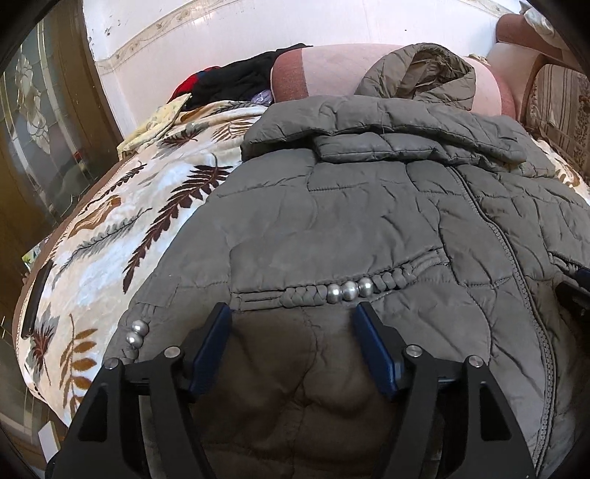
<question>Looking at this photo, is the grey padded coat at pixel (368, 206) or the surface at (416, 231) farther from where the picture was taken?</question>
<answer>The grey padded coat at pixel (368, 206).</answer>
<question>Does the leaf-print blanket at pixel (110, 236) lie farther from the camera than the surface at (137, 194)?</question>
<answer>No.</answer>
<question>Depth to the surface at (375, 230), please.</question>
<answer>Approximately 5.7 inches.</answer>
